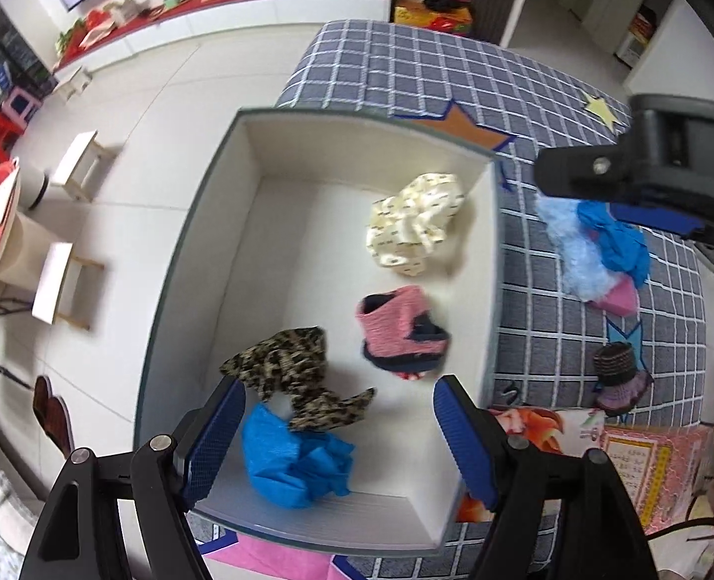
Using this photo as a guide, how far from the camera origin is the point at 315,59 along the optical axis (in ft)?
1.149

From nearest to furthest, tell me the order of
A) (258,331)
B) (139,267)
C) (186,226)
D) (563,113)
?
(186,226)
(258,331)
(563,113)
(139,267)

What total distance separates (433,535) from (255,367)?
0.168m

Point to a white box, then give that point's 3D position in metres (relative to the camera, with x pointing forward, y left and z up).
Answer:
(207, 239), at (0.206, 0.110, 0.038)

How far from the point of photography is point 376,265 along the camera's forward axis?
273mm

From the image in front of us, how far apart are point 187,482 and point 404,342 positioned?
0.577ft

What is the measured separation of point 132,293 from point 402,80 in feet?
3.254

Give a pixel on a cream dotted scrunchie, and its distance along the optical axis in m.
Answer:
(413, 222), 0.217 m

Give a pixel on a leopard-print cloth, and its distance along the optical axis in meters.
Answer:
[292, 368], 0.195 meters

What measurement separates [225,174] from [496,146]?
1.013 feet

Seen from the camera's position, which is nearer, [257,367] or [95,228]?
[257,367]

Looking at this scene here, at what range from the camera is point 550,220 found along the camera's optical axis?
0.896ft

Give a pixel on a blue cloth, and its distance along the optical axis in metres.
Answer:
(292, 459), 0.162 metres

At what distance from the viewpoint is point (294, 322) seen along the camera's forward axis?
10.12 inches

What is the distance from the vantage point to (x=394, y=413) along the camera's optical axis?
0.241 meters

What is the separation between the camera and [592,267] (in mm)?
249

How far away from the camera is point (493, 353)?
0.168m

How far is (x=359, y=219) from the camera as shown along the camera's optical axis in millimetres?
284

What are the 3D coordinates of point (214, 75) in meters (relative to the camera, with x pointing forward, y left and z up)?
(1.107, 0.676, 1.066)

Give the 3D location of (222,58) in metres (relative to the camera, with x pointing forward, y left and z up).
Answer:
(1.148, 0.679, 1.234)

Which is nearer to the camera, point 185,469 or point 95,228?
point 185,469
